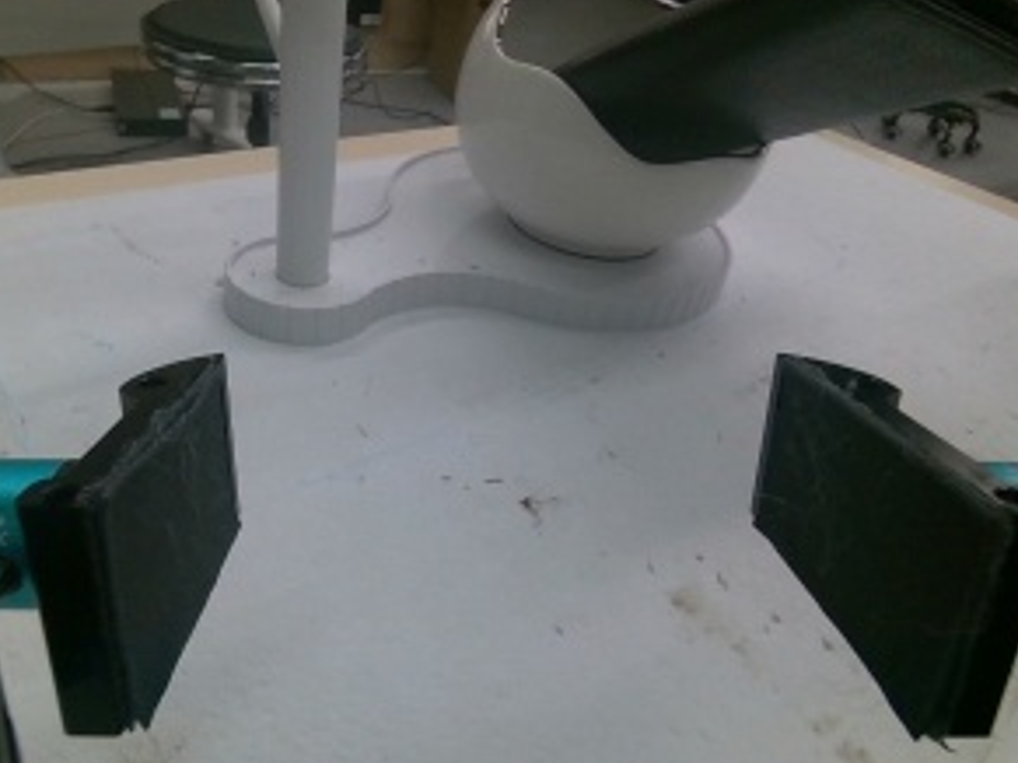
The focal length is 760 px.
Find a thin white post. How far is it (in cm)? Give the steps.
Location: (306, 134)
Edge pixels: (278, 127), (337, 132)
Size in pixels = √((337 - 278)² + (132 - 127)²) = 59 px
Physical size ≈ 2.0 cm
Distance from the camera = focal length · physical size / size in pixels = 760 · 2.0 / 59 = 25.8 cm
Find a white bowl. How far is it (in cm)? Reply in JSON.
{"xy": [596, 148], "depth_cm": 28.5}
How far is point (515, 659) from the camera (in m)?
0.188
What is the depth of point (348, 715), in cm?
17.1
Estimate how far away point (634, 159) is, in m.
0.284
